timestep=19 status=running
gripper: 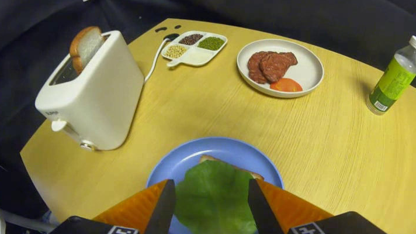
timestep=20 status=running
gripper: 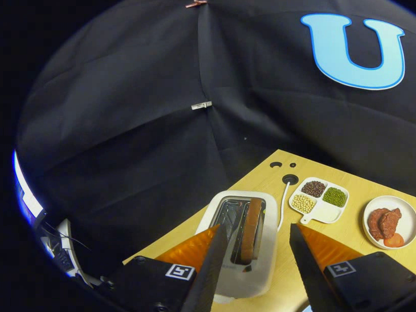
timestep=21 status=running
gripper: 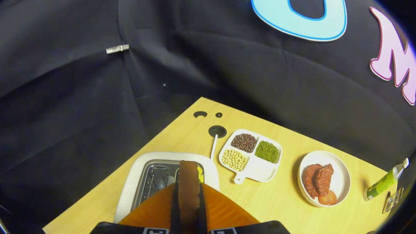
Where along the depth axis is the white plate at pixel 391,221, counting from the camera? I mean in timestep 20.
around 18.0cm

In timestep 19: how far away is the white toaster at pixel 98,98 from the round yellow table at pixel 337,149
around 41.8cm

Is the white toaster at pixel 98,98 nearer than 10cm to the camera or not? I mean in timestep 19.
no

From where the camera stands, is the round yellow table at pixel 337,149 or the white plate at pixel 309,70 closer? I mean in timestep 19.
the round yellow table

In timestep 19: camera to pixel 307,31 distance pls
around 47.7cm

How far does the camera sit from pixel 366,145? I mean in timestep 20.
around 34.9cm

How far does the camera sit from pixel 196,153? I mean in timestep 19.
around 30.3cm

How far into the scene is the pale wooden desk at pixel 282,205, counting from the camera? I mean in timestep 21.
around 30.1cm

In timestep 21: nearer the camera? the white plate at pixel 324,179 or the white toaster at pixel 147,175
the white toaster

